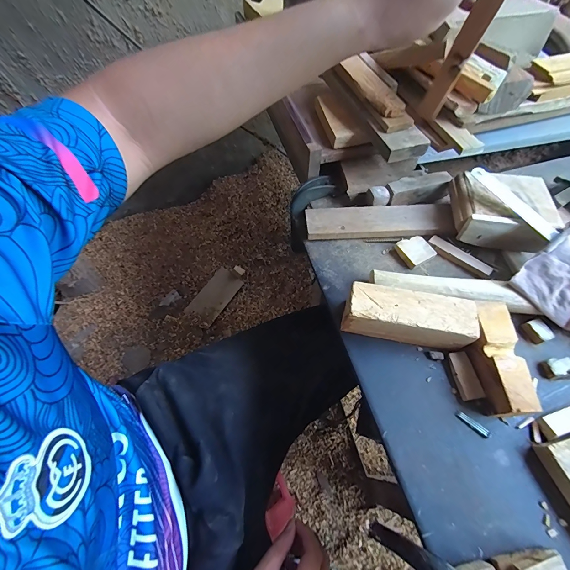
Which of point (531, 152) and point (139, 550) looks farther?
point (531, 152)

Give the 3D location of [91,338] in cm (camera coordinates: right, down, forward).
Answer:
(-64.1, 17.7, 98.3)

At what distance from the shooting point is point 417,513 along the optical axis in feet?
0.822

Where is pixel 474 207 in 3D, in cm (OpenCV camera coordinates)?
(22.5, -9.2, 35.3)

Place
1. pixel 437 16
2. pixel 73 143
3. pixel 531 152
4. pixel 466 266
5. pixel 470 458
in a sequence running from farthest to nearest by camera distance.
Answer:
pixel 531 152 > pixel 466 266 > pixel 470 458 > pixel 437 16 > pixel 73 143

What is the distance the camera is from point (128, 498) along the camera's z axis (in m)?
0.281

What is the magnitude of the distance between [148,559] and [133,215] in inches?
48.30

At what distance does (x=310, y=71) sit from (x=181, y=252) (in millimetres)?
965

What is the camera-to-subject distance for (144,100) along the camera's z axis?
251 mm

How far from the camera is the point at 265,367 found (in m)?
0.466

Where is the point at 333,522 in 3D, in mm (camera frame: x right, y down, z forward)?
(132, 647, 810)

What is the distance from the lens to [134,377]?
50.9cm

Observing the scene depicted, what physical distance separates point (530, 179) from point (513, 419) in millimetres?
291

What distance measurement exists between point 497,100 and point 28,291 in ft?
1.991

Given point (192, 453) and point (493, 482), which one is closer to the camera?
point (493, 482)

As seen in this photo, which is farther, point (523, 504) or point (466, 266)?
point (466, 266)

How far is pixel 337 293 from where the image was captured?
0.358m

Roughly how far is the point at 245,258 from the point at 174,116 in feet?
2.922

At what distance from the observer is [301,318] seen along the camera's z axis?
504 millimetres

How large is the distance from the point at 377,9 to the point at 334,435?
0.931 m

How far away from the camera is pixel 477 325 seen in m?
0.287

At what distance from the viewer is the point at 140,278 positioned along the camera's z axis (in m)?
1.077

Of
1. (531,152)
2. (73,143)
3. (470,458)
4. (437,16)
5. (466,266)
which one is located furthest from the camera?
(531,152)
